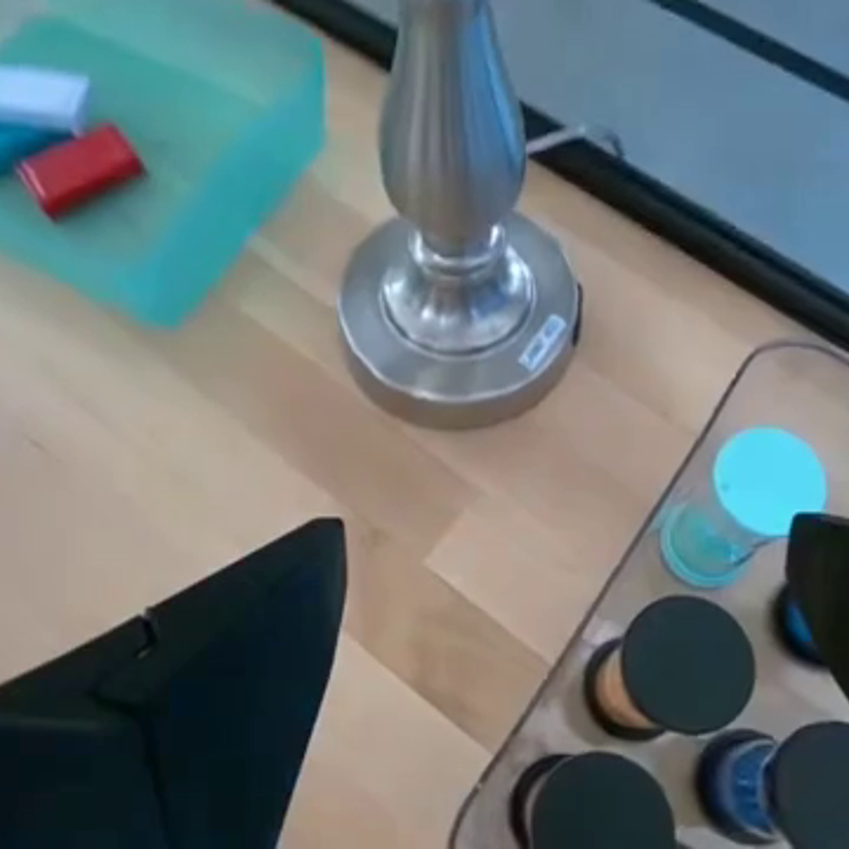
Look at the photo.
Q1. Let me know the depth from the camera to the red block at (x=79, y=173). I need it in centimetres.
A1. 44.6 centimetres.

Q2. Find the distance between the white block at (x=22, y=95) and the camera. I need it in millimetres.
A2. 448 millimetres or so.

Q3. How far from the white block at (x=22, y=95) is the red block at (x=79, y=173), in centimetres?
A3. I'd say 5.9 centimetres.

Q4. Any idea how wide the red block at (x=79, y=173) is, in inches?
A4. Around 1.5 inches, I'd say.

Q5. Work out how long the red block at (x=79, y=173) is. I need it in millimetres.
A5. close to 63 millimetres

